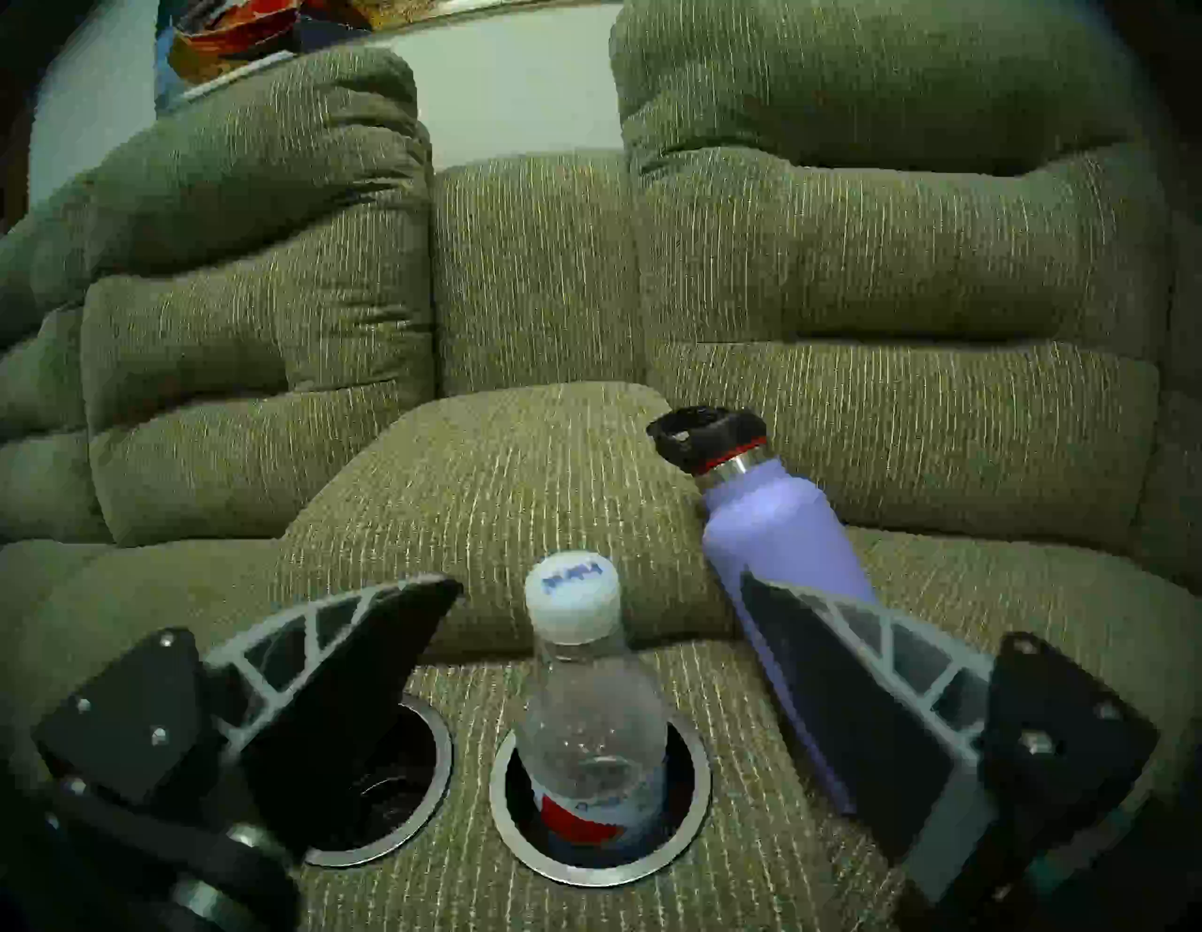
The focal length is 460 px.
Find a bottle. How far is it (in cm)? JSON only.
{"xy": [594, 723], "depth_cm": 16.7}
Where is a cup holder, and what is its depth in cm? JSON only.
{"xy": [398, 791], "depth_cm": 23.4}
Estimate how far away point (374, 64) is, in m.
0.505
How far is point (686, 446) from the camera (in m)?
0.252
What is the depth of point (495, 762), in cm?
22.0
